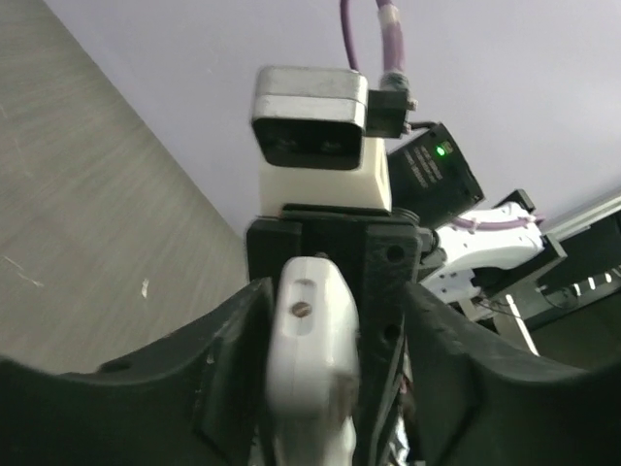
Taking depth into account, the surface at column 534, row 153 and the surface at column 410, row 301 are 76 cm apart.
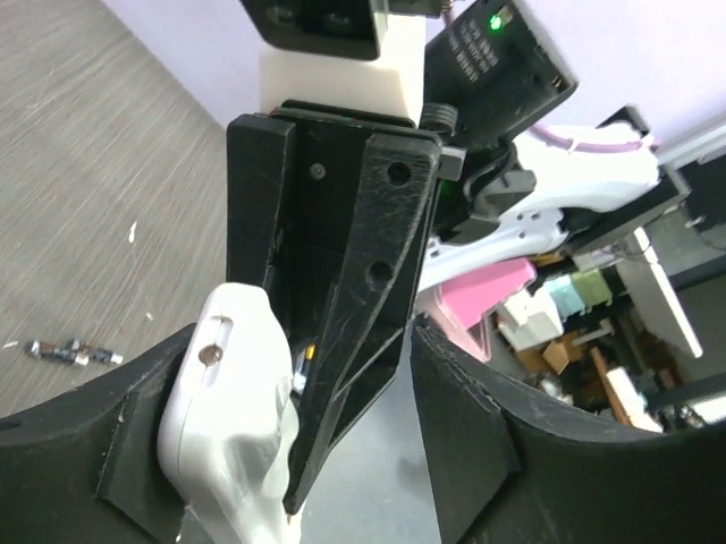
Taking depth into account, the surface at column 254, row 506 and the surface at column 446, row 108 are 18 cm apart.
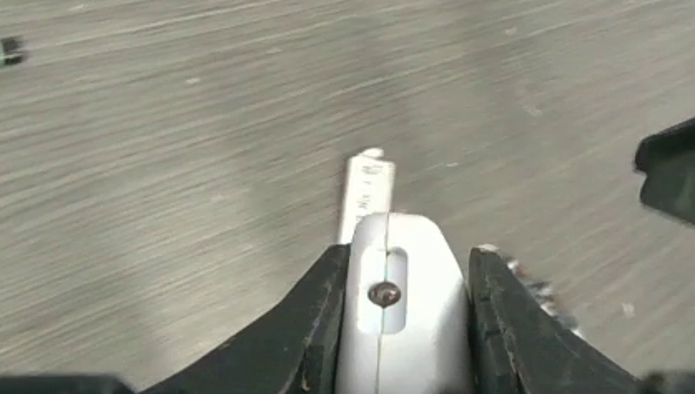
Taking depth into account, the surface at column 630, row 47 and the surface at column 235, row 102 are 31 cm apart.
